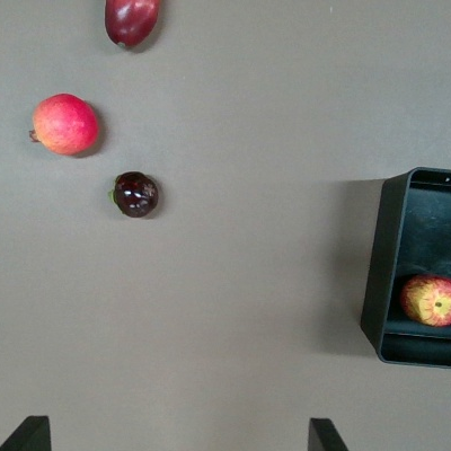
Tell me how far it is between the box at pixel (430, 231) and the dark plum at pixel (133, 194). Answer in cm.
41.6 centimetres

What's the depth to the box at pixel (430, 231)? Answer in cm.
61.6 centimetres

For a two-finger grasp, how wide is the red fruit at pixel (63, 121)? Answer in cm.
8.0 centimetres

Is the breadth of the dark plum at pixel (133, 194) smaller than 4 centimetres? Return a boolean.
false

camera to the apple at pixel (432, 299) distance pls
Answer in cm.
56.6 centimetres

